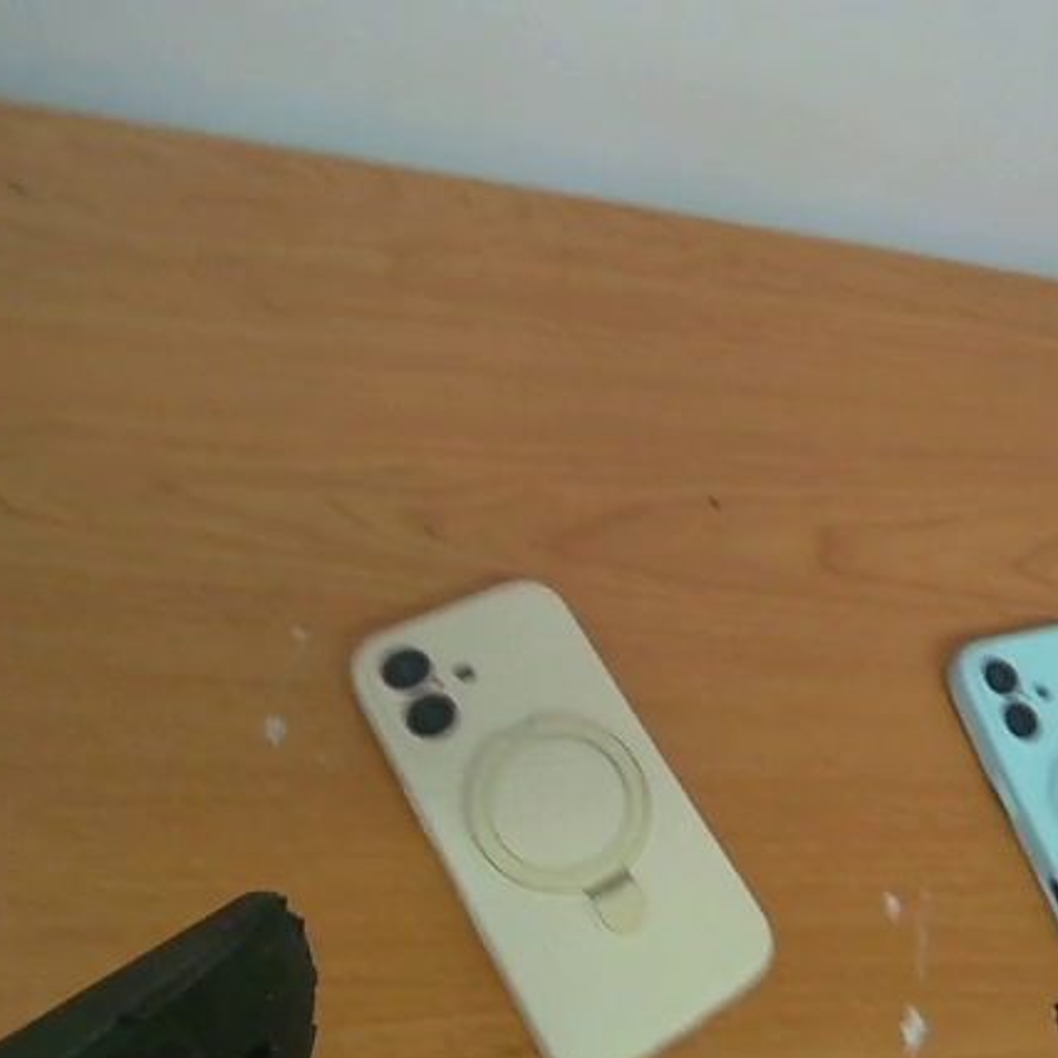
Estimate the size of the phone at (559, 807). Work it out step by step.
True span: about 15.1 cm
Edges: (452, 604), (679, 1034)
Span in pixels = sqrt((679 - 452)^2 + (1034 - 604)^2) = 486 px
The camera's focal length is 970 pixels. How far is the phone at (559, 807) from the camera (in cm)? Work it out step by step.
Depth = focal length * true span / span in pixels = 970 * 15.1 / 486 = 30.1 cm
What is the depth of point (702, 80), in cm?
43.2
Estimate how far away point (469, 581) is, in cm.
34.6
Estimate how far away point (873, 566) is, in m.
0.395
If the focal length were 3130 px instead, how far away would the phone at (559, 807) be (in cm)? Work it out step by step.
Depth = focal length * true span / span in pixels = 3130 * 15.1 / 486 = 97.2 cm
